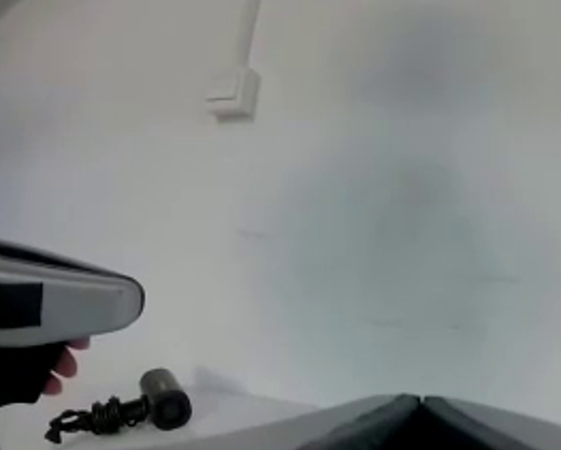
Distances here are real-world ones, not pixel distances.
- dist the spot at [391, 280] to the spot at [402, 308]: 2.0 inches
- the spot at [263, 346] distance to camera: 24.4 inches
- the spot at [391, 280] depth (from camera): 19.8 inches
